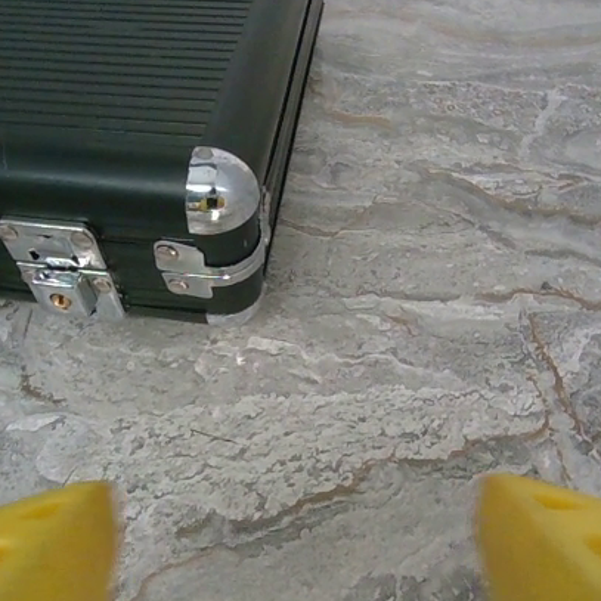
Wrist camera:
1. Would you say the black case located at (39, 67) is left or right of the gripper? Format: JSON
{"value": "left"}
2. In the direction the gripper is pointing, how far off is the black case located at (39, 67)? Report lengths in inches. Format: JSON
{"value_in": 4.2}
